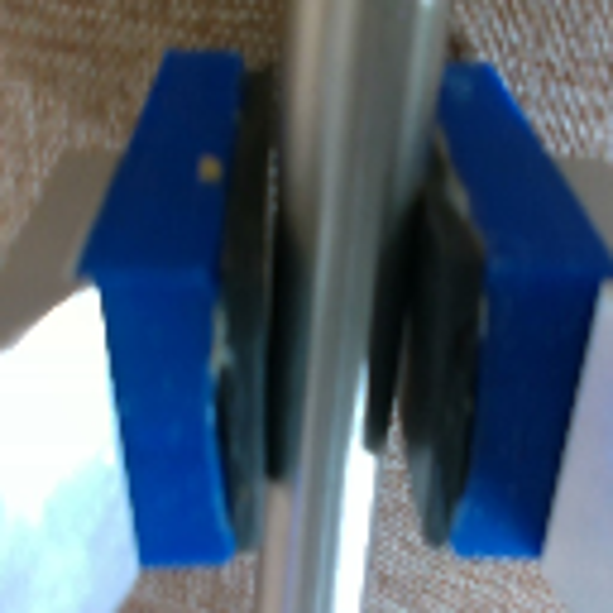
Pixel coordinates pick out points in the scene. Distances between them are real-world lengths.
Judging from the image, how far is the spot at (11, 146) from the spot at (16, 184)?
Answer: Roughly 6 millimeters
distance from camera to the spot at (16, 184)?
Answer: Roughly 118 millimeters
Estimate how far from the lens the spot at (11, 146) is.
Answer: Roughly 117 millimeters
